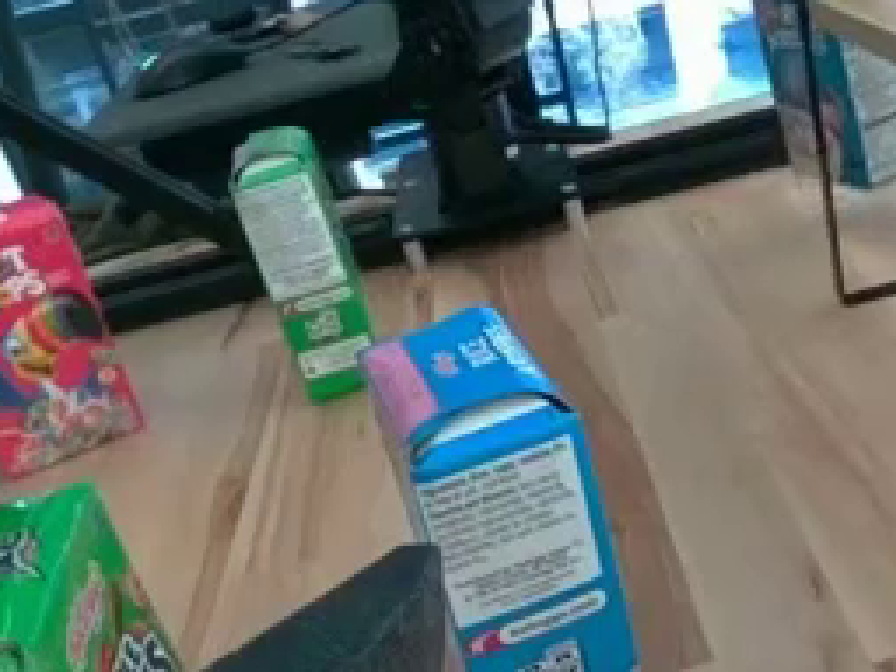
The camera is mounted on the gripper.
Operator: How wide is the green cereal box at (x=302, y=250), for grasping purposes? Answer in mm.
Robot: 44 millimetres
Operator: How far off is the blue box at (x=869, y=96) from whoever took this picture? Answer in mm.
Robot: 597 millimetres
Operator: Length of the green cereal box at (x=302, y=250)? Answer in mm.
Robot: 136 millimetres
